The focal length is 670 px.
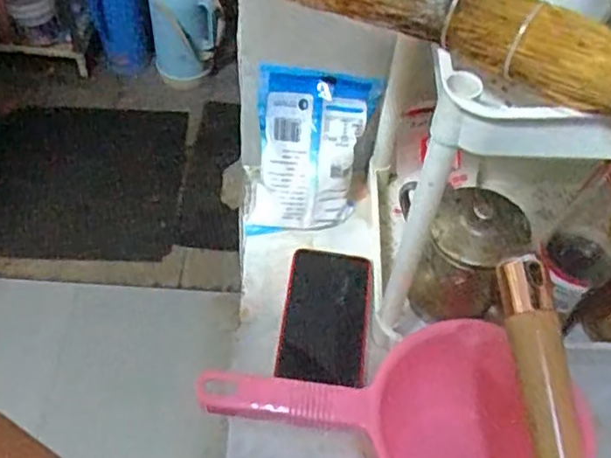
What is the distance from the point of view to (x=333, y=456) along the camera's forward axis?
548 mm

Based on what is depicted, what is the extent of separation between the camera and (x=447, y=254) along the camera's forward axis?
549 millimetres

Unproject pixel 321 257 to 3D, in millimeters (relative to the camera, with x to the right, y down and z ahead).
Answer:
(15, 27, 637)

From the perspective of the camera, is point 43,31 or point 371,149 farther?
point 43,31

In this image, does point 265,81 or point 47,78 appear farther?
point 47,78

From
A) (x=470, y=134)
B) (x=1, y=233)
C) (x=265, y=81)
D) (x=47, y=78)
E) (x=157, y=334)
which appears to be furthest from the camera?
(x=47, y=78)

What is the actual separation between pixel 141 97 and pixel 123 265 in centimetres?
65.0

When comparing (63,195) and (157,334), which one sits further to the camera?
(63,195)

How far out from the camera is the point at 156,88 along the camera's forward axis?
6.248 feet

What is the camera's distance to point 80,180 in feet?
5.44

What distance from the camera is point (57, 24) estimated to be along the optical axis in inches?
68.96

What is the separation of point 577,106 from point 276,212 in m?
0.34

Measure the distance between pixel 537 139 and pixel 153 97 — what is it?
1.68 m

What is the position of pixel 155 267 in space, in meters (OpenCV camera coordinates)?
(-0.338, 0.087, 1.495)

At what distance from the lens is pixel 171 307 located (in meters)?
1.46

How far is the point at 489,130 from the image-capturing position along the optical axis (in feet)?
1.23

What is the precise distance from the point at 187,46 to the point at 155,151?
1.001ft

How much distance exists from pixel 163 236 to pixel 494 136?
1358 millimetres

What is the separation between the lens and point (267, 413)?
0.47 meters

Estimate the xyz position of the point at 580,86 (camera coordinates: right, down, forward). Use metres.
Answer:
(0.140, -0.073, 0.342)

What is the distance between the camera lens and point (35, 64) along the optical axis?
6.036 ft

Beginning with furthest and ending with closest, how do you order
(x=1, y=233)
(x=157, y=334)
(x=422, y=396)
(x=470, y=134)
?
1. (x=1, y=233)
2. (x=157, y=334)
3. (x=422, y=396)
4. (x=470, y=134)
